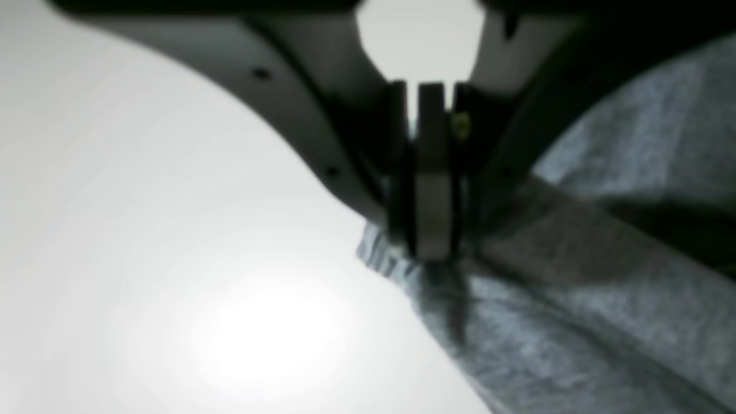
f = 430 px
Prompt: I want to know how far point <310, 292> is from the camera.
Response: Estimated at 20.8 cm.

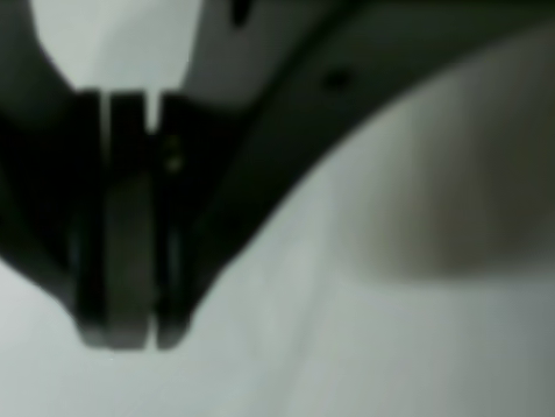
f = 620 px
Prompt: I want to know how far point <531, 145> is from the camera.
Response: Estimated at 21.3 cm.

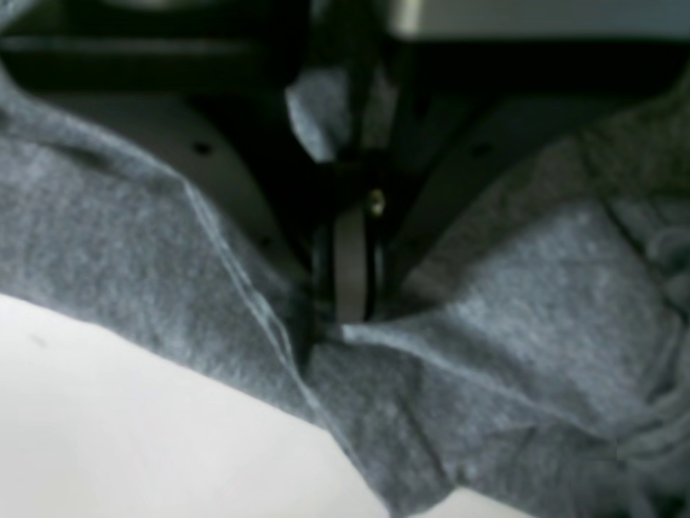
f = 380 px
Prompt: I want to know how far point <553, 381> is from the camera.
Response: Estimated at 11.3 cm.

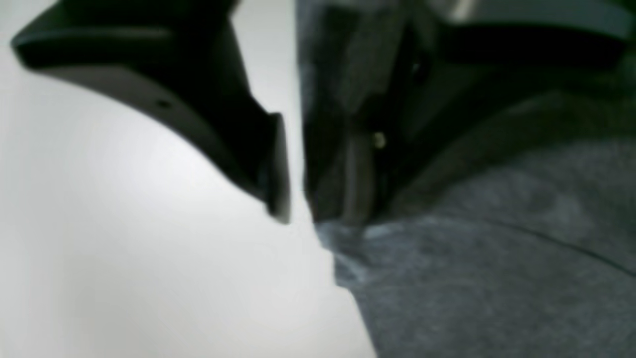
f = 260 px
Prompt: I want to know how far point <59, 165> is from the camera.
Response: Estimated at 14.7 cm.

